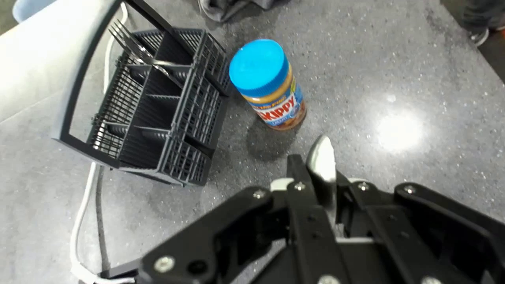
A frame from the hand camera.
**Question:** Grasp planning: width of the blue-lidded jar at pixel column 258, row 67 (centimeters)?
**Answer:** 6.4 cm

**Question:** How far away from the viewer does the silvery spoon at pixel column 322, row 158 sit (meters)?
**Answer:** 0.155 m

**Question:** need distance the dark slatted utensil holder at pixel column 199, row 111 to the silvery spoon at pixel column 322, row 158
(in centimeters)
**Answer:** 29.4 cm

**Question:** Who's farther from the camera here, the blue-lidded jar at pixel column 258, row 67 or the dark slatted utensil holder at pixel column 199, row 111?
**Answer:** the dark slatted utensil holder

